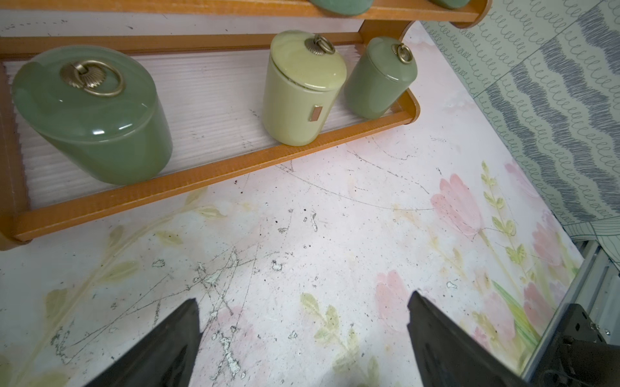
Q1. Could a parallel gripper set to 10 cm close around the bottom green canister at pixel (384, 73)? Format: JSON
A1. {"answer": true}

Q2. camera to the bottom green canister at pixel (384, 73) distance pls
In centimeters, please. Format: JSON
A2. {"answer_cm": 26.7}

